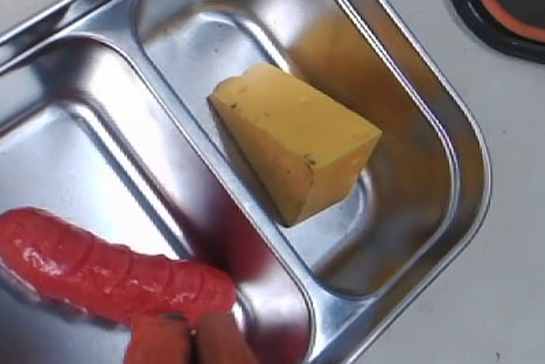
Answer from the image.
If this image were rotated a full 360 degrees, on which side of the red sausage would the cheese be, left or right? right
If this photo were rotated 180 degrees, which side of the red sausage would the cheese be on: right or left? left
